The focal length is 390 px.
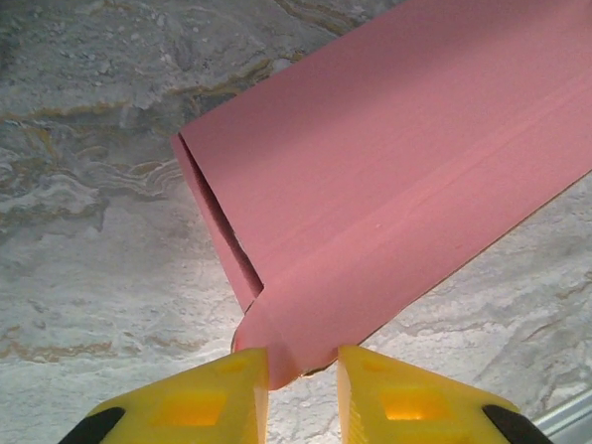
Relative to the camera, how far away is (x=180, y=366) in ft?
0.768

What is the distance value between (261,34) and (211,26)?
0.091 feet

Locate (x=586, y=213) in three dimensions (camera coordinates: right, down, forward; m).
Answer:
(0.206, -0.006, 0.273)

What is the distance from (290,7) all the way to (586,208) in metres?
0.242

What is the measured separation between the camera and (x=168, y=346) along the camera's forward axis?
23.1 cm

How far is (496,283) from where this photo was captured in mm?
268

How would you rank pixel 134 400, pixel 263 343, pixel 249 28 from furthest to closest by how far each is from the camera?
pixel 249 28 → pixel 263 343 → pixel 134 400

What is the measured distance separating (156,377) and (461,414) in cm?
21.3

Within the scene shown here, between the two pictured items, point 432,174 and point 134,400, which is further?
point 432,174

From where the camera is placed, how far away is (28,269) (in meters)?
0.210

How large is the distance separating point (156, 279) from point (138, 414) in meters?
0.171

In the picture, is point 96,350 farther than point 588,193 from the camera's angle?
No

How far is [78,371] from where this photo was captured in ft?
0.731

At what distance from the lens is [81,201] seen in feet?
0.691

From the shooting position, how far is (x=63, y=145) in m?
0.205

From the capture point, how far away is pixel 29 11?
0.194m

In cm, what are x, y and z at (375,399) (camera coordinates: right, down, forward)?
(1.4, 3.0, 6.6)
